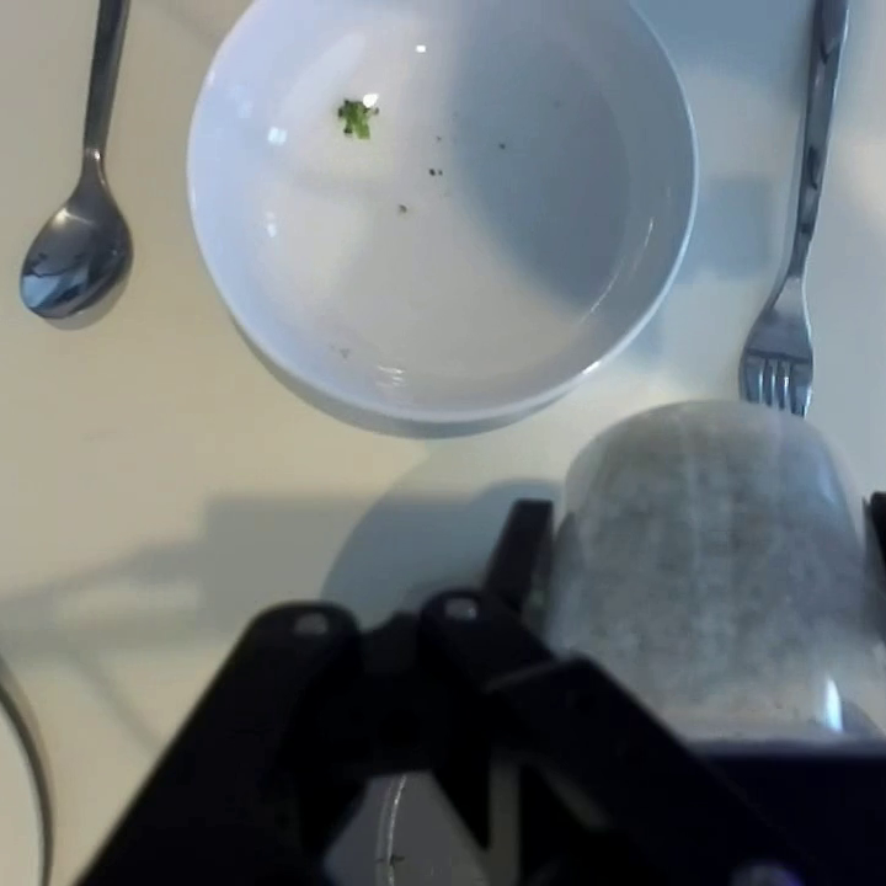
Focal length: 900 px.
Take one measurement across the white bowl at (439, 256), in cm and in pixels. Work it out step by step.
Real size: about 17.6 cm
Opposite edges: (192, 212), (693, 212)
Size in pixels = 693 - 192 = 501 px
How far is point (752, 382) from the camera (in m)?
0.362
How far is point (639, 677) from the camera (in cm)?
12.4
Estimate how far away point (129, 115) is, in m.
0.373
